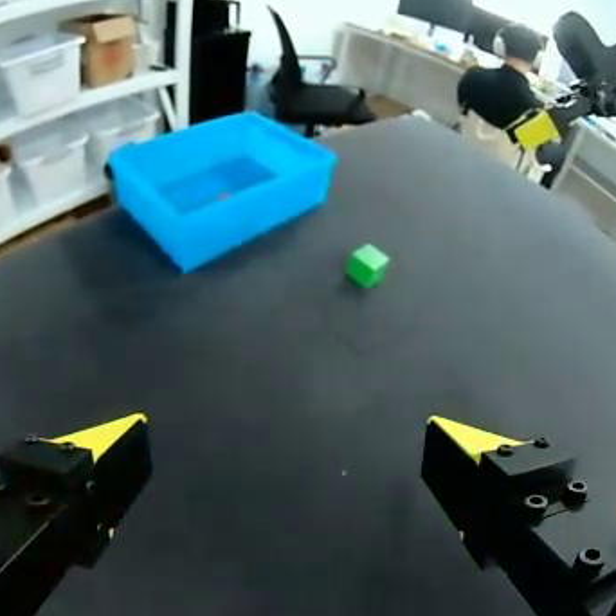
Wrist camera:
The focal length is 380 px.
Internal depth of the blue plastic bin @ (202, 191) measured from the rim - 2.7 inches
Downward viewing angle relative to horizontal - 49 degrees
